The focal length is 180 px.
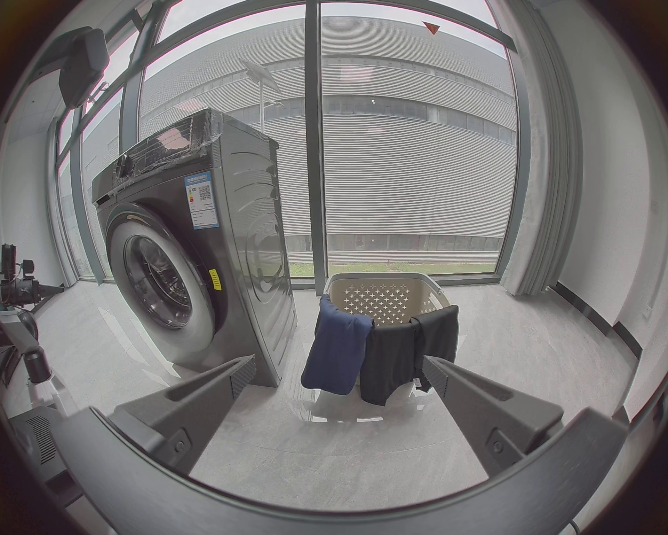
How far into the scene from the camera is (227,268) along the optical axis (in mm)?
359

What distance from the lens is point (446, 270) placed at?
1250 millimetres

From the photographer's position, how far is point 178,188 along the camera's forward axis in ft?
0.915

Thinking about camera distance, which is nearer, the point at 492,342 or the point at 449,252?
the point at 492,342

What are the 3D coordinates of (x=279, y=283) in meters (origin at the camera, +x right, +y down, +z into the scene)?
(-0.201, 0.059, 0.653)

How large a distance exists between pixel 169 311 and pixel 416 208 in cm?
134.1

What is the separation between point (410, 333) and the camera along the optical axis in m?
0.447

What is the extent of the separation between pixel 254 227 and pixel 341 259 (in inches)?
31.85

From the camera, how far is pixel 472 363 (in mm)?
615

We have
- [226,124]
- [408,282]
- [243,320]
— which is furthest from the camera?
[408,282]

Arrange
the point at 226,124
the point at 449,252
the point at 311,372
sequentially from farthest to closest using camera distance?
the point at 449,252 → the point at 311,372 → the point at 226,124

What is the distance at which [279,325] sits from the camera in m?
0.638

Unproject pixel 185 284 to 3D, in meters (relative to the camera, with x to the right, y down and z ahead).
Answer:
(-0.354, 0.042, 0.356)

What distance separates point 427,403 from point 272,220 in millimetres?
837

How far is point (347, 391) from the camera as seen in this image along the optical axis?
0.503 meters

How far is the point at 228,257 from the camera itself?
0.349m

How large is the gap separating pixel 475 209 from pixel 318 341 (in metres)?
1.327

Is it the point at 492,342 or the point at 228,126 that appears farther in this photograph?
the point at 492,342

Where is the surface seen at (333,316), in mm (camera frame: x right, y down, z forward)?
(-1, 123, 444)

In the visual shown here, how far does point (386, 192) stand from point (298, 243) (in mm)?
633

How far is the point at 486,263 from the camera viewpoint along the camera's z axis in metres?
1.220

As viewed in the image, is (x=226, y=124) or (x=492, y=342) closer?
(x=226, y=124)

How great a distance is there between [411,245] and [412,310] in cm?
60.6
